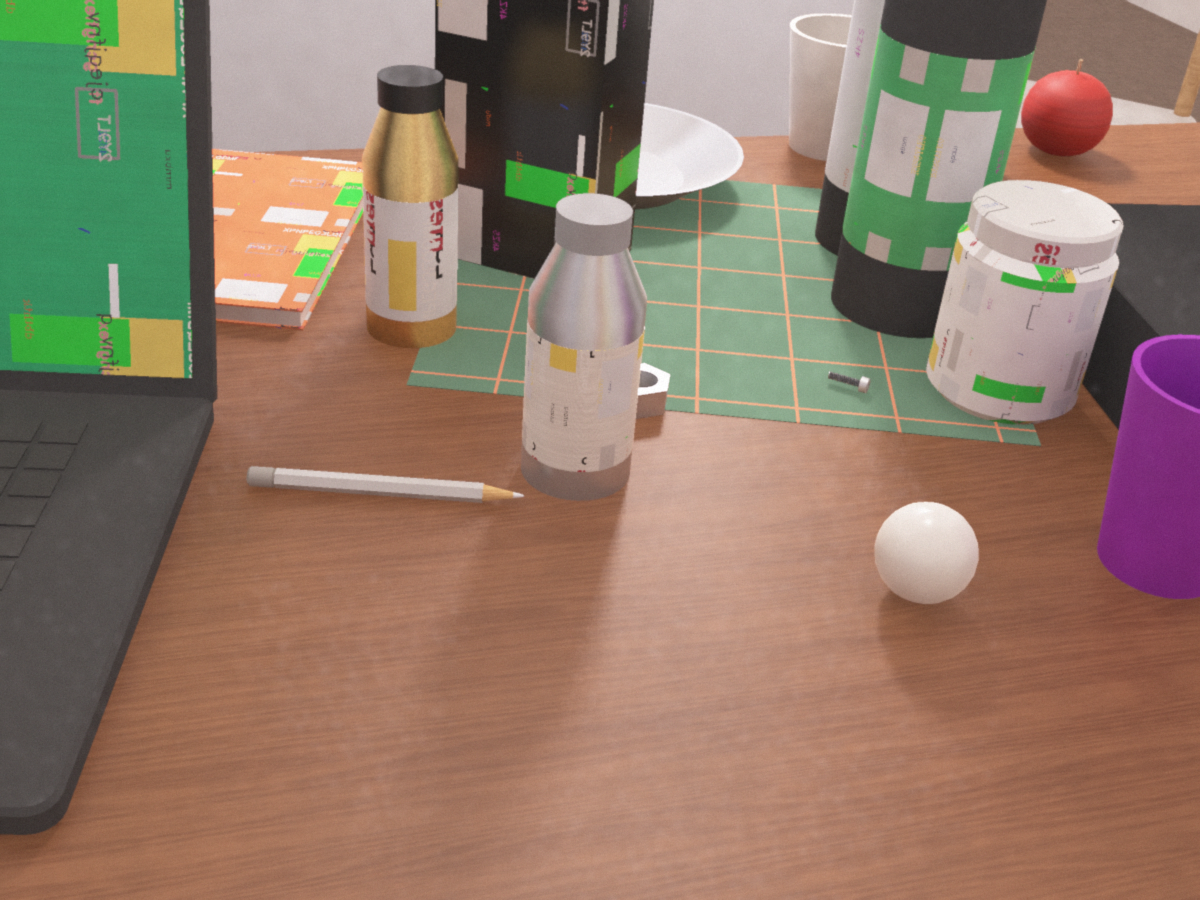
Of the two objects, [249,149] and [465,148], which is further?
[249,149]

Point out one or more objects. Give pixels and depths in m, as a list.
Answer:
- bottle (583, 354): 0.542 m
- jar (1024, 301): 0.617 m

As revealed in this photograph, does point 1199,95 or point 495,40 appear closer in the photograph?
point 495,40

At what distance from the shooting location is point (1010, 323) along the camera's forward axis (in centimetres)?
62.5

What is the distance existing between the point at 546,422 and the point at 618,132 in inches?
8.64

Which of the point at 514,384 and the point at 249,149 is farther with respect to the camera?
the point at 249,149

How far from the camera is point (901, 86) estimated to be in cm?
66.3

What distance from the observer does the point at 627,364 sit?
553 millimetres

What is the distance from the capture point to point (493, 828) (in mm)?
431

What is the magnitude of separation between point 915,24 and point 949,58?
2.3 cm

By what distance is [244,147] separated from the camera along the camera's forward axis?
123.4 cm

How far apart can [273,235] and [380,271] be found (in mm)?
120

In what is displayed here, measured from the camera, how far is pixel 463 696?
47.9 cm

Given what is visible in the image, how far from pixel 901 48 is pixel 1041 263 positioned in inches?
5.13

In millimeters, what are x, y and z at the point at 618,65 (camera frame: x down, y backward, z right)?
(-194, -689, 9)

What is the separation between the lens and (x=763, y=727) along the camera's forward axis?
0.477 meters

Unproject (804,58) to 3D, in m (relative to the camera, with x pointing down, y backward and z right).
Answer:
(-0.258, -0.898, 0.135)

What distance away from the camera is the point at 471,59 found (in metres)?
0.699
